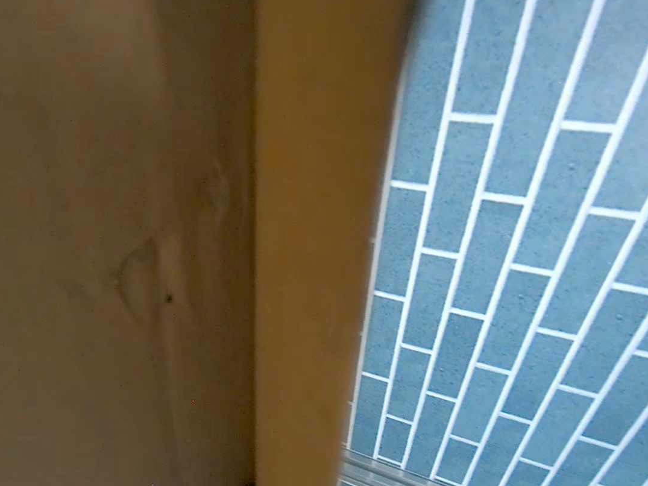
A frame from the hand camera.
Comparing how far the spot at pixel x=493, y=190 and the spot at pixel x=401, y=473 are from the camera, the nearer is the spot at pixel x=493, y=190.
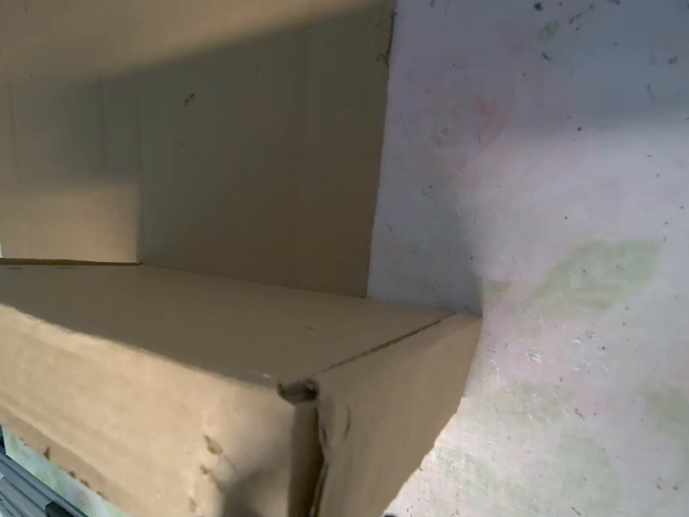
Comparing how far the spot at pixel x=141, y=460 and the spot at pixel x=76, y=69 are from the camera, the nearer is the spot at pixel x=141, y=460.
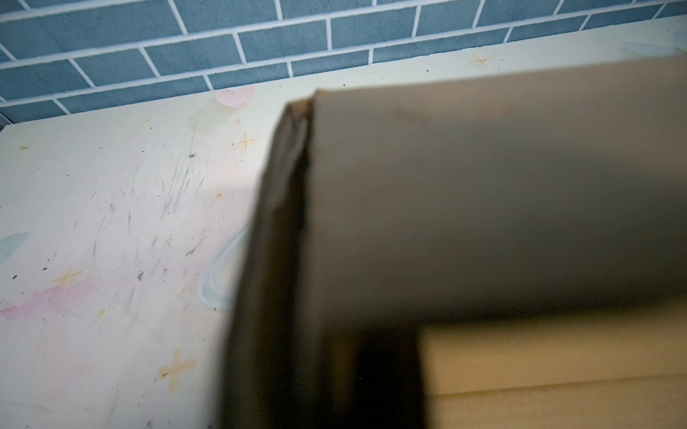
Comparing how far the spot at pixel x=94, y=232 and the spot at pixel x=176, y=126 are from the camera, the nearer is the spot at pixel x=94, y=232.
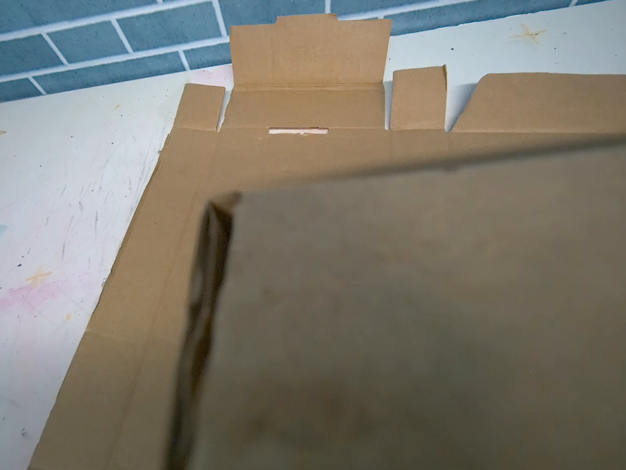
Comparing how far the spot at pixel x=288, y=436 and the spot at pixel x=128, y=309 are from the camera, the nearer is the spot at pixel x=288, y=436.
